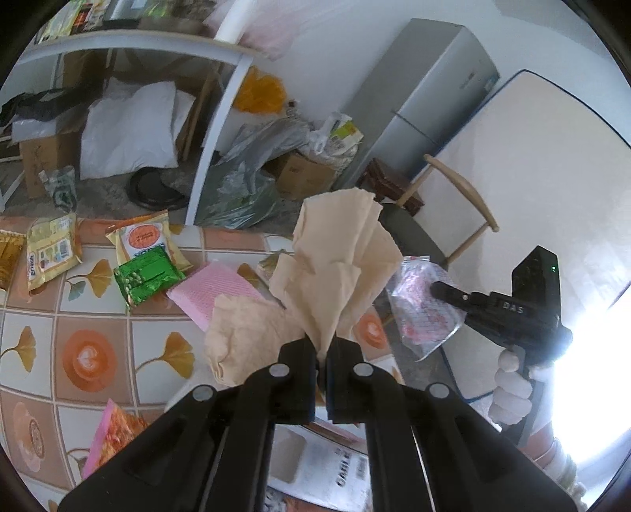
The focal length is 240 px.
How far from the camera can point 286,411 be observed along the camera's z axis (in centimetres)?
6.6

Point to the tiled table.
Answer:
(91,327)

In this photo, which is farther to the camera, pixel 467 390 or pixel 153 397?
pixel 467 390

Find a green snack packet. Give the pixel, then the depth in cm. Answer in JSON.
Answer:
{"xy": [148, 276], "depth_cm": 21.3}

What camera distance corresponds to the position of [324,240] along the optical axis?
11.1 centimetres

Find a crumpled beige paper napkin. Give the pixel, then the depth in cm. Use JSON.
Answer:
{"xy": [339, 260], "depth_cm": 10.5}

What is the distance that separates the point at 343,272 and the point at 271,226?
110.2 cm

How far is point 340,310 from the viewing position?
0.099 m

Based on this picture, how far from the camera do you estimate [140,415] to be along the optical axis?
5.88 inches

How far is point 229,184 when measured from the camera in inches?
37.99

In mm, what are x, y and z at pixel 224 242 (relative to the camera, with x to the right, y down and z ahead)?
(-133, -32, 339)

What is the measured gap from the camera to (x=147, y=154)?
2.978 ft

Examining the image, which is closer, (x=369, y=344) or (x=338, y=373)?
(x=338, y=373)

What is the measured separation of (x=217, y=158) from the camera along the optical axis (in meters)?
1.220

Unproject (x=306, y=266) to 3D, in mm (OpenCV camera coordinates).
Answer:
(-4, 1, 113)

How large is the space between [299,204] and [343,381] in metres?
1.414

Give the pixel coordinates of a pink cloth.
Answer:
(213,292)

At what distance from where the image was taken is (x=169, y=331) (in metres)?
0.221

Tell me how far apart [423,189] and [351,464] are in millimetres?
1634

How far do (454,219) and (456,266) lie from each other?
29.0 centimetres

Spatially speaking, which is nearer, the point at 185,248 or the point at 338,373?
the point at 338,373
